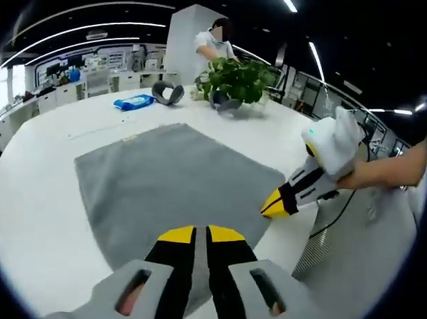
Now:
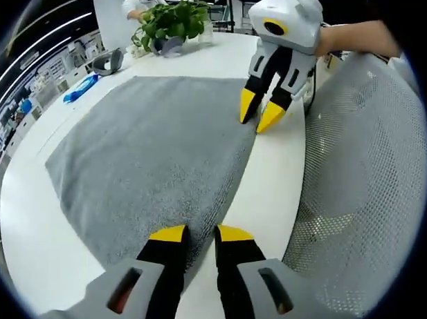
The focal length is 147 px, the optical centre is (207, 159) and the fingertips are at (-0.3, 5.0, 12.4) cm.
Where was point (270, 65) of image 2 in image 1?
[304, 179]
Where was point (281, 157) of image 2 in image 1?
[282, 246]
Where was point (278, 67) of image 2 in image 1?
[307, 182]
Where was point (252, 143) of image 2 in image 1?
[264, 231]
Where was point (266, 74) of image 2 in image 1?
[297, 185]
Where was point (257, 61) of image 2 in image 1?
[298, 173]
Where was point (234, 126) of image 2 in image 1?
[256, 216]
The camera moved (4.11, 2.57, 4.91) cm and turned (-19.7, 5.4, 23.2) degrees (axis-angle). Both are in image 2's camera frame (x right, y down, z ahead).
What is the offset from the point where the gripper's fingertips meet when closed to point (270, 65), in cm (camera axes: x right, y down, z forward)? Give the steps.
In image 1: (304, 179)
Lens distortion: too large to triangulate
Depth ~ 15.5 cm
Right of the camera ~ 8.7 cm
Down from the camera ~ -12.8 cm
From the fingertips = (right, down, depth) - fingertips = (8.7, -12.8, 15.5) - (-0.3, 5.0, 12.4) = (9.0, -17.8, 3.1) cm
If I closed now, would that point be between the fingertips? no
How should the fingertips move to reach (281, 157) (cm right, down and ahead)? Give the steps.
In image 1: (282, 246)
Lens distortion: too large to triangulate
Depth ~ 16.4 cm
Right of the camera ~ 9.1 cm
Down from the camera ~ -0.2 cm
From the fingertips = (right, down, depth) - fingertips = (9.1, -0.2, 16.4) - (-0.3, 5.0, 12.4) = (9.4, -5.2, 4.0) cm
If I closed now, would that point be between the fingertips? no
